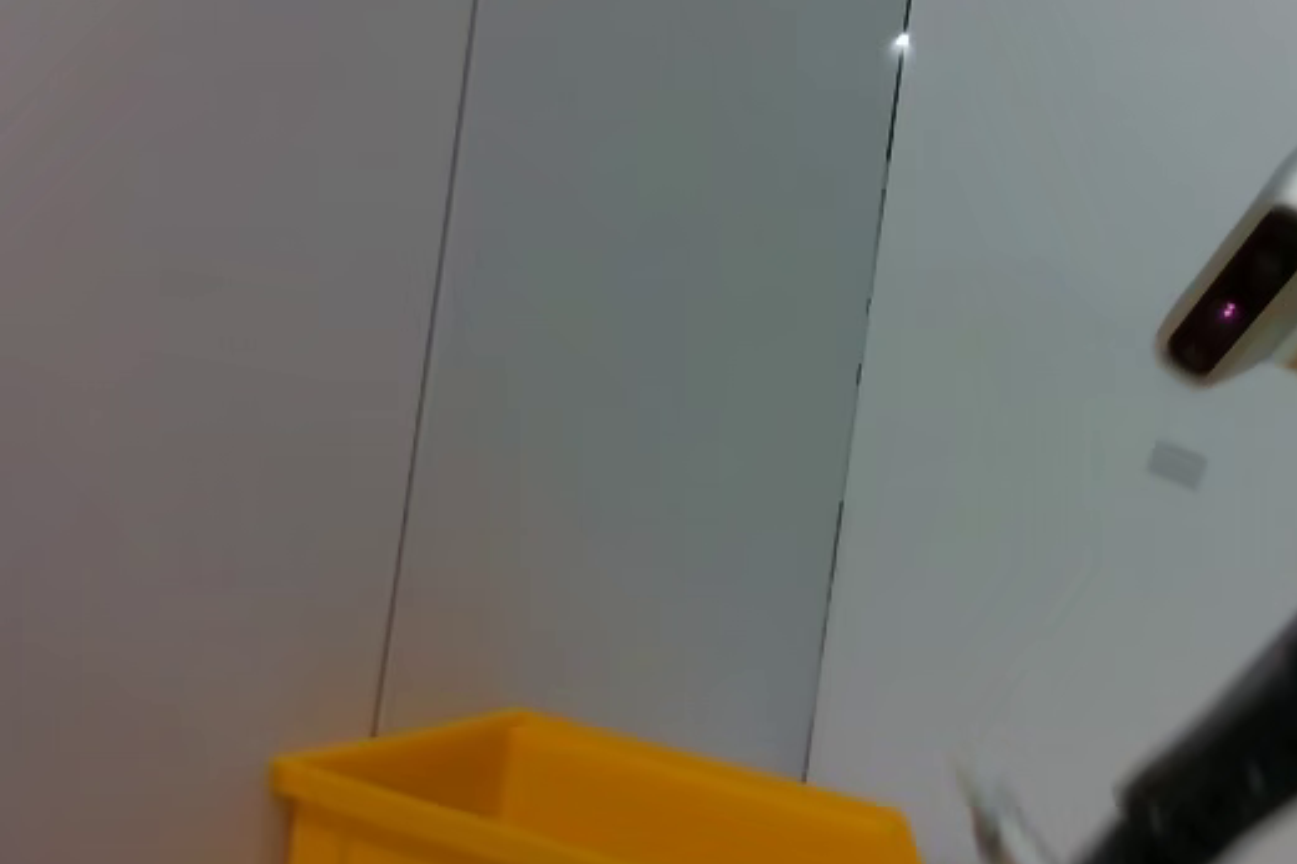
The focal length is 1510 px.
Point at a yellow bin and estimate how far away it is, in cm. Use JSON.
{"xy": [511, 840], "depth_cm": 48.7}
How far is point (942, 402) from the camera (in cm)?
92.7
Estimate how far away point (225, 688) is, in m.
0.510
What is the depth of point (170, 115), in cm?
46.4
